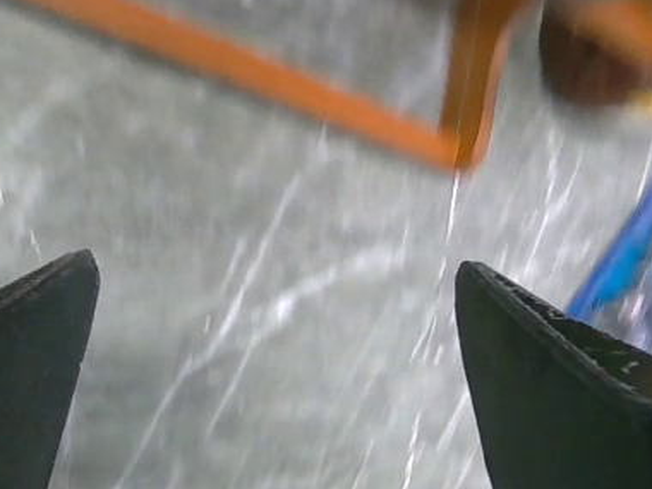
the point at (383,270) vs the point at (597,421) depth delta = 0.347 meters
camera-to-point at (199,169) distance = 0.364 meters
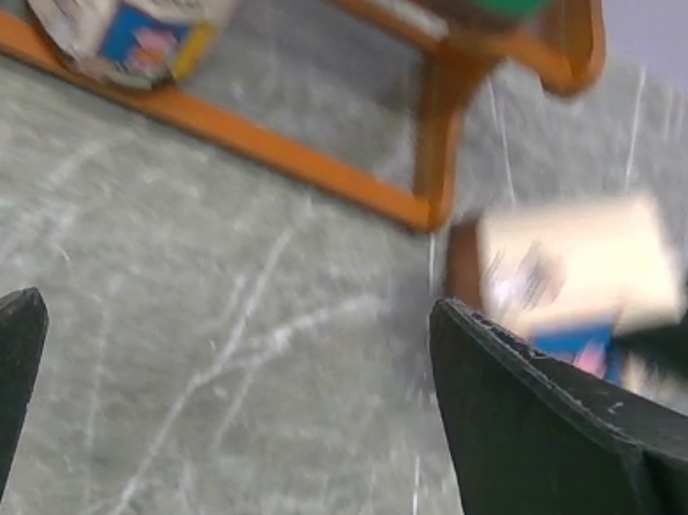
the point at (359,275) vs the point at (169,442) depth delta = 0.111 meters
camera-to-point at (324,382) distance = 0.447 meters
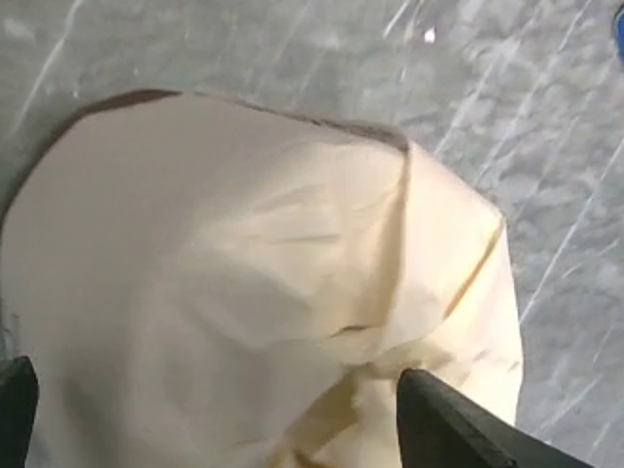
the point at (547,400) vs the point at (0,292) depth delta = 0.193 meters
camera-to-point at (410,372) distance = 0.141 meters
